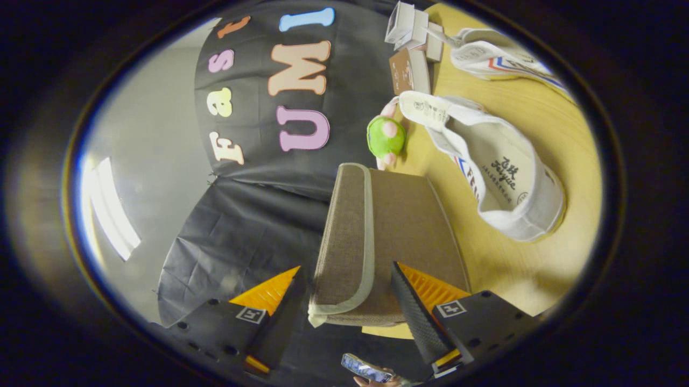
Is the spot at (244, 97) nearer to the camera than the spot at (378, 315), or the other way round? The spot at (378, 315)
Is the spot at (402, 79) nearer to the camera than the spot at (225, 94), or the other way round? The spot at (402, 79)
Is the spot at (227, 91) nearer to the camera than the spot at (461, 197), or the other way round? The spot at (461, 197)
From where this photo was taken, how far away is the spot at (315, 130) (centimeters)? Approx. 87.9 cm
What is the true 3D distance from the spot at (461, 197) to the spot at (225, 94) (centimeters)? Approx. 130.7 cm
